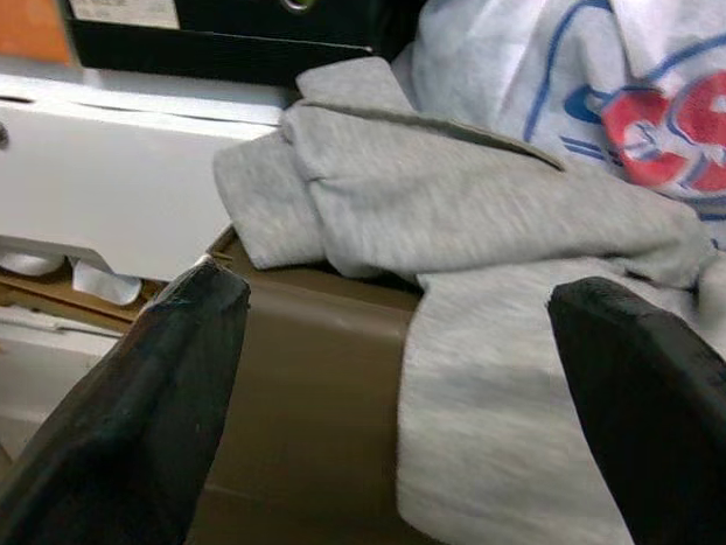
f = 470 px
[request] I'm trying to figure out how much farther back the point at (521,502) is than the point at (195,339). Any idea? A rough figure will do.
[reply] 8 centimeters.
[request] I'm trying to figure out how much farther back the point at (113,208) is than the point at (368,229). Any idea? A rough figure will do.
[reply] 19 centimeters.
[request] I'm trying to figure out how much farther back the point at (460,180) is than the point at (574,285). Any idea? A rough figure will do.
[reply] 11 centimeters.
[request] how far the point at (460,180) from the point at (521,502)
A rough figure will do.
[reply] 12 centimeters.
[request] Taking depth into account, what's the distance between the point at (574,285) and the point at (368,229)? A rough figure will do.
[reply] 10 centimeters.
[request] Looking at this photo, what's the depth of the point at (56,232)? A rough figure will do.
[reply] 41 centimeters.
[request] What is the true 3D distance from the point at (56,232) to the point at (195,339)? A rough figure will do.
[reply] 42 centimeters.
